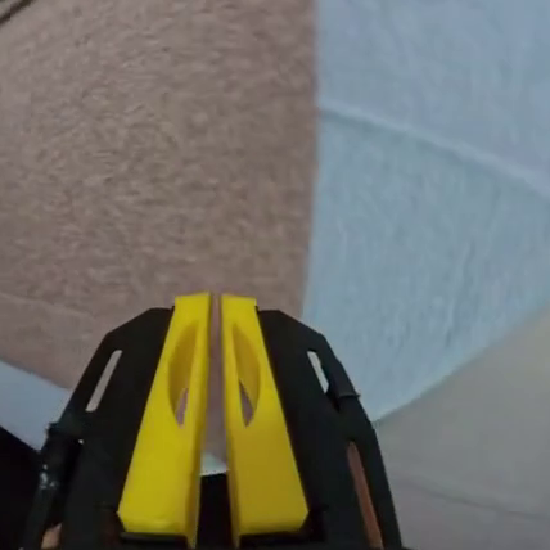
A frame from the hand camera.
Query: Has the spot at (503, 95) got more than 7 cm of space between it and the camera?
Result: yep
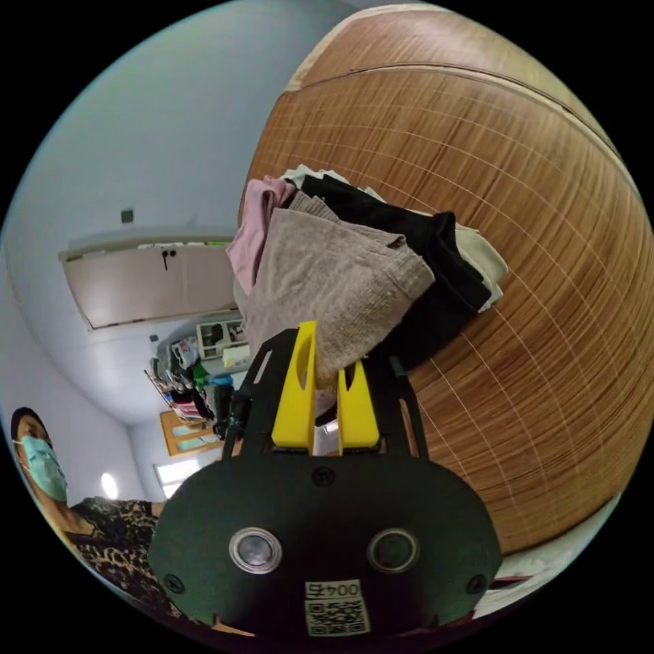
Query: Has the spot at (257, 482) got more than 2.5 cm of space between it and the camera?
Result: yep
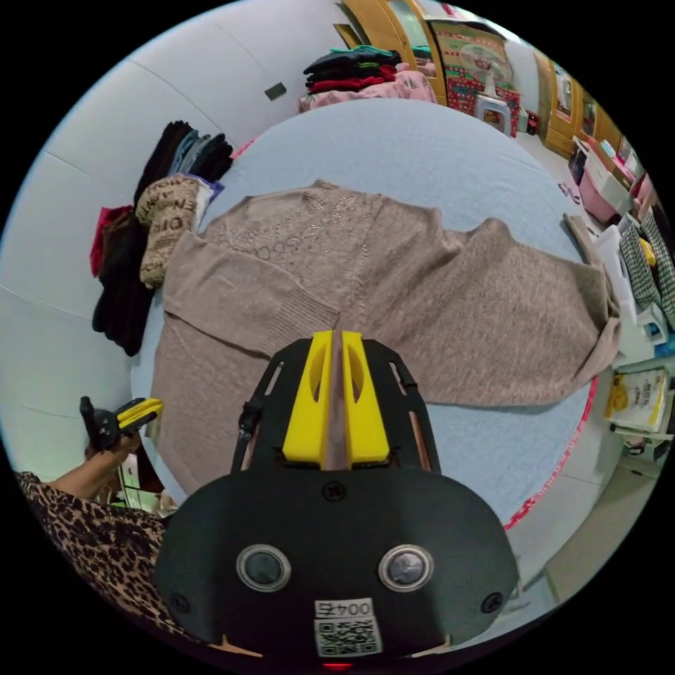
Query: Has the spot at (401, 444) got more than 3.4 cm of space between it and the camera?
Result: yep
